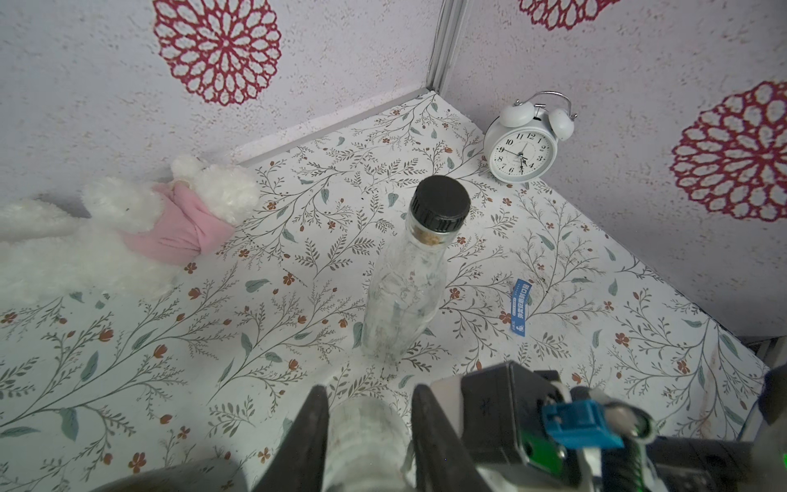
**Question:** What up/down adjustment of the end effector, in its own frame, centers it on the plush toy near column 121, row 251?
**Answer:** In the gripper frame, the vertical correction needed to align with the plush toy near column 121, row 251 is 0.057 m down.

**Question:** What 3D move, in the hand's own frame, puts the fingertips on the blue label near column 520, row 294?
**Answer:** Measured from the fingertips in gripper coordinates, the blue label near column 520, row 294 lies 0.215 m to the right, 0.157 m down and 0.265 m forward.

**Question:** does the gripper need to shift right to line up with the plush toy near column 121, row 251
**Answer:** no

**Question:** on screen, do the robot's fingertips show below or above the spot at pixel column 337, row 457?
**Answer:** In the photo, the robot's fingertips are above the spot at pixel column 337, row 457.

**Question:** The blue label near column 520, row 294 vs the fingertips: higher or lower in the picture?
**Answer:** The blue label near column 520, row 294 is higher in the picture.

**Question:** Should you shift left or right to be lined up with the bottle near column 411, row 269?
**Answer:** From what I can see, right.

